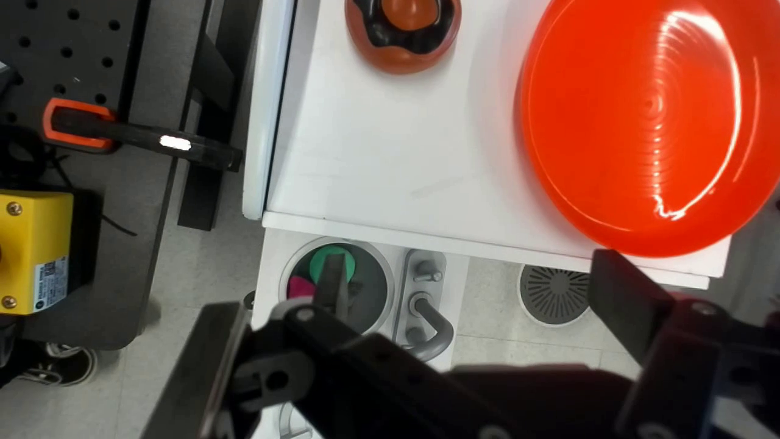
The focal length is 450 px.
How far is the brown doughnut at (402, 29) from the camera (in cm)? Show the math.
True span ≈ 5.4 cm
Edges: (351, 37), (455, 37)
Span in the image = 455 − 351 = 104 px
Distance from the camera = focal length × true span / span in the image = 450 × 5.4 / 104 = 23.4 cm
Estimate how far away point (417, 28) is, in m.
0.221
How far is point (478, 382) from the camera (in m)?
0.086
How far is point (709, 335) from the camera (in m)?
0.103
